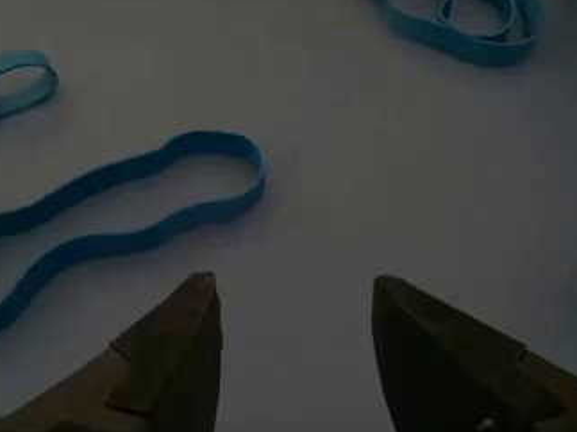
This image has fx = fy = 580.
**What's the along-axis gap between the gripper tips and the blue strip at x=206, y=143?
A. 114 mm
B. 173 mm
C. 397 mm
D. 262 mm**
B

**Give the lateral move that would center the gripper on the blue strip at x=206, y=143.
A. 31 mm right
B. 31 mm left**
B

